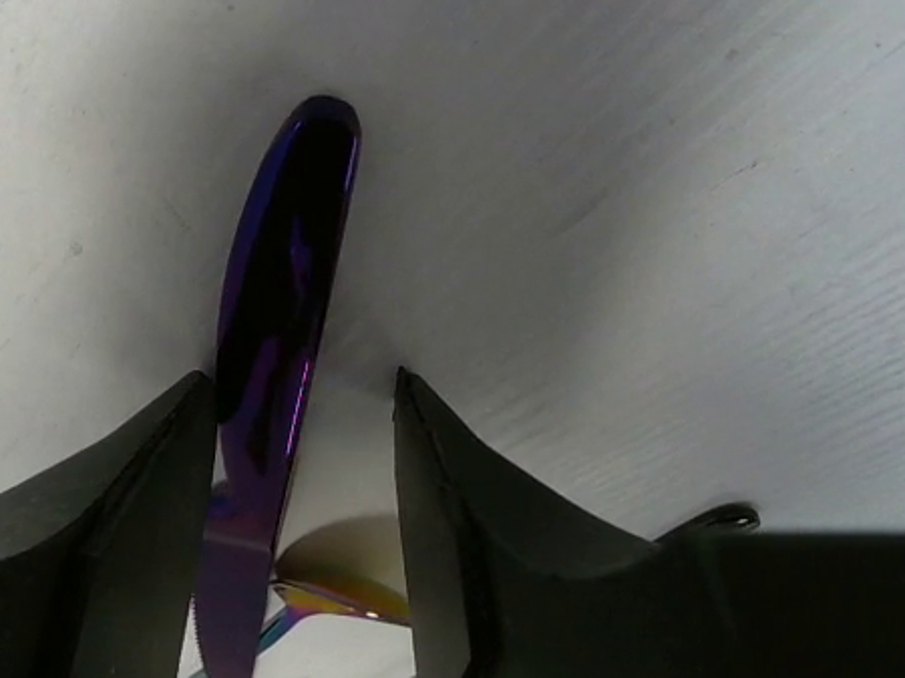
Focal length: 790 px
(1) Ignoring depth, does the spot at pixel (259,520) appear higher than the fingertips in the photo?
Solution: No
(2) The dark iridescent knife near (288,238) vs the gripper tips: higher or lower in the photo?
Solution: Higher
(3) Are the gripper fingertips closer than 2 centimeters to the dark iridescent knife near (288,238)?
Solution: No
